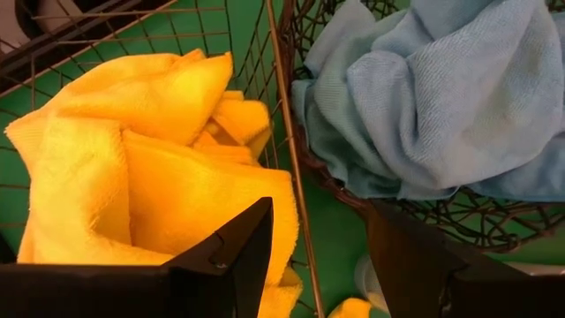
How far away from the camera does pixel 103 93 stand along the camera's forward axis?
0.596ft

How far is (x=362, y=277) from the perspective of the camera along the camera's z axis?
0.29 metres

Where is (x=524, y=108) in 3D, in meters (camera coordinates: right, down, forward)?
(0.178, -0.040, 0.210)

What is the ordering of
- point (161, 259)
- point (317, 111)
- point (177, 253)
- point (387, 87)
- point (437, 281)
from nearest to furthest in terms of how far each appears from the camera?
point (437, 281) → point (161, 259) → point (177, 253) → point (387, 87) → point (317, 111)

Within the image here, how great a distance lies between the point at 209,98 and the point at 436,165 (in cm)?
17.3

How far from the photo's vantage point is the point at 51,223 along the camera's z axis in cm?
13.7

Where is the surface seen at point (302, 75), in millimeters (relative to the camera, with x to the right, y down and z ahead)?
(19, -93, 308)

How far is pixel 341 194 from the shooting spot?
0.688 feet

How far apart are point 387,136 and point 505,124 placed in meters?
0.09

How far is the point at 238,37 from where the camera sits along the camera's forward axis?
34.6 cm

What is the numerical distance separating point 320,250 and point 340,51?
200 mm

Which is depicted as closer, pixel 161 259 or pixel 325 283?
pixel 161 259

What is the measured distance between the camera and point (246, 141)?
0.22 m

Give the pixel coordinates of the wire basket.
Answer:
(282, 132)

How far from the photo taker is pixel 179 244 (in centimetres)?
17.2

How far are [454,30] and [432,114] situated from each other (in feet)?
0.23

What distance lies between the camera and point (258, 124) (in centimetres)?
22.2

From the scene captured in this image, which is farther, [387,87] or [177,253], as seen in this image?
[387,87]
